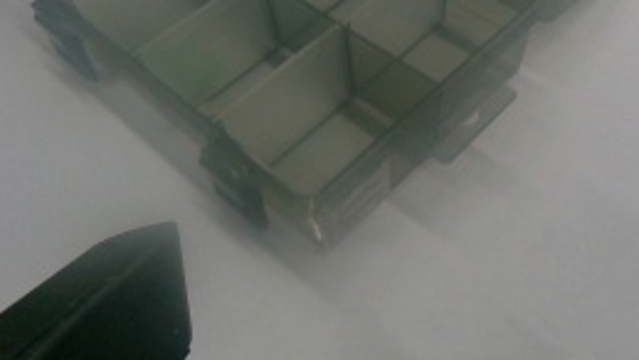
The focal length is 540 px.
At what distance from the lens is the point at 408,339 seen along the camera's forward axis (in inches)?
7.12

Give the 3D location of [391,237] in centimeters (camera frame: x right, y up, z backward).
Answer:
(2.8, -2.2, -20.3)

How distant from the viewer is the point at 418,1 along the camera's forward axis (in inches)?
9.26

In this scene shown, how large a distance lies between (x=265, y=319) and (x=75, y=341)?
13.2 cm

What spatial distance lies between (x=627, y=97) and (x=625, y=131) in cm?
2.0

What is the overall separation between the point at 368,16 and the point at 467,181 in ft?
0.252

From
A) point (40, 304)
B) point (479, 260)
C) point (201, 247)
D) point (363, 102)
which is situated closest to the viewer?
point (40, 304)

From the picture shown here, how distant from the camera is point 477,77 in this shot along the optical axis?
0.195 metres

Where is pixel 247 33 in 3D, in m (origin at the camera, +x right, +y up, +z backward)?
(-0.030, 0.064, -0.246)

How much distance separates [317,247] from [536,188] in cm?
9.0

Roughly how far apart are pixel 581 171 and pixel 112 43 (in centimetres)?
18.9

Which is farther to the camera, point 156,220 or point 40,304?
point 156,220

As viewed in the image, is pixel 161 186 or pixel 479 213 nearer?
pixel 479 213

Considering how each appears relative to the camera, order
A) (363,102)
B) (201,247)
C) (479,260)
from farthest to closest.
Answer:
(363,102) → (201,247) → (479,260)

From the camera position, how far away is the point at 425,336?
0.180 m

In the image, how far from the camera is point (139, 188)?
233 millimetres

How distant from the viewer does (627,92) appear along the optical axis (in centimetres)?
22.4

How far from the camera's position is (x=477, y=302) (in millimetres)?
184

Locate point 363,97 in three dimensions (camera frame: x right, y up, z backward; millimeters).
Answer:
(20, 36, -235)

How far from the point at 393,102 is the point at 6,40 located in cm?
20.3

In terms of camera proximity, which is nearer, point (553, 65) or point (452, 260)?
point (452, 260)

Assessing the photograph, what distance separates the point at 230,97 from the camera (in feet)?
0.825

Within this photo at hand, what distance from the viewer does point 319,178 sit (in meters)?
0.221
